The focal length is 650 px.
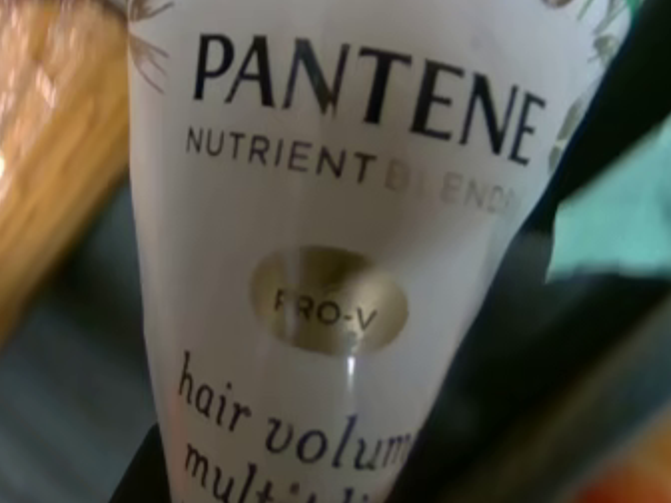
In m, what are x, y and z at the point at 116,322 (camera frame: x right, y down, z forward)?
(-0.042, 0.014, 0.119)

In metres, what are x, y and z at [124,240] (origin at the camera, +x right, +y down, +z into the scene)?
(-0.039, -0.002, 0.115)

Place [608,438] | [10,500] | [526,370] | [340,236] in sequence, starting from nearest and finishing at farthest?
1. [340,236]
2. [608,438]
3. [526,370]
4. [10,500]

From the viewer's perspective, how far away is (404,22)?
0.209 feet

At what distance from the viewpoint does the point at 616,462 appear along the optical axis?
8.8 centimetres

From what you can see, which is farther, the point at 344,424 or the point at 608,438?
the point at 608,438

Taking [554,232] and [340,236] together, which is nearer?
[340,236]

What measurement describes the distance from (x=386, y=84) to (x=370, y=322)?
0.079ft

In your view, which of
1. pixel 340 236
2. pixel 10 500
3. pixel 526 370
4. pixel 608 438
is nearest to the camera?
pixel 340 236

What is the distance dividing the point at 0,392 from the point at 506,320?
99mm

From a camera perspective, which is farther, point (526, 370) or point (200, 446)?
point (526, 370)

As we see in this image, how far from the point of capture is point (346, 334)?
6.8cm

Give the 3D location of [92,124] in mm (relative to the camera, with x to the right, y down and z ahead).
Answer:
(-35, -19, 90)

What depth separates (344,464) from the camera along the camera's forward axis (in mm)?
69

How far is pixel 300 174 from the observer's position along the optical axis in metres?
0.065

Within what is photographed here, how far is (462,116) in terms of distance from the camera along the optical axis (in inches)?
2.63

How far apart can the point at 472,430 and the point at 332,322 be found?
57 mm

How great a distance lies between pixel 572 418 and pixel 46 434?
0.321 ft

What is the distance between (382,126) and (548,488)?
0.056 m

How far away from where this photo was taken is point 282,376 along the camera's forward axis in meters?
0.068

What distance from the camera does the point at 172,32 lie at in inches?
2.59

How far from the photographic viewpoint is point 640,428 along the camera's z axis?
88 mm

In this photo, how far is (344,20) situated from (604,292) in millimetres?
65
